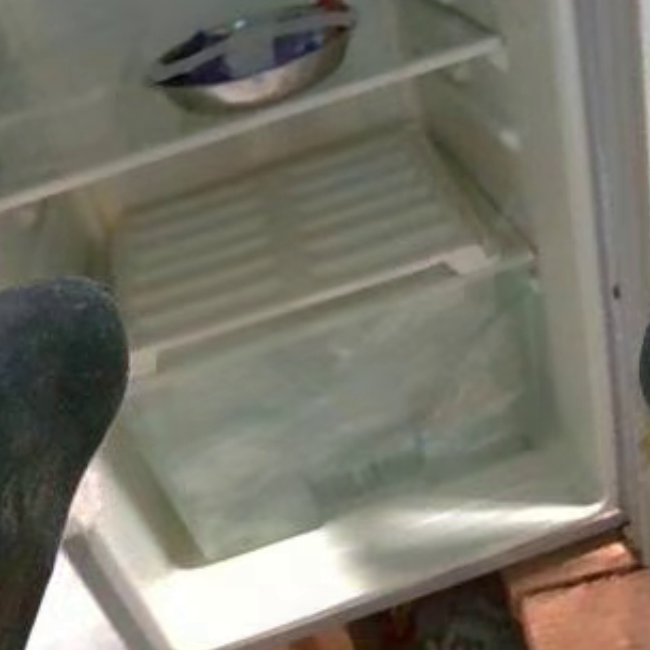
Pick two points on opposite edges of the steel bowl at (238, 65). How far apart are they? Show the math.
Actual size ≈ 14.3 cm
Edges: (164, 93), (355, 24)
Apparent size = √((355 - 164)² + (93 - 24)²) = 203 px
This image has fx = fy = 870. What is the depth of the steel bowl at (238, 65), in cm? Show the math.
Depth = focal length · actual size / apparent size = 870 · 14.3 / 203 = 61.3 cm
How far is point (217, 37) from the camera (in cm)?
67.7
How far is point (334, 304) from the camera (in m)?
0.690
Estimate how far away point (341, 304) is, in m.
0.690
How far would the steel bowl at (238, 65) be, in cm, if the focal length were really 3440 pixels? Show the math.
Depth = focal length · actual size / apparent size = 3440 · 14.3 / 203 = 242.3 cm
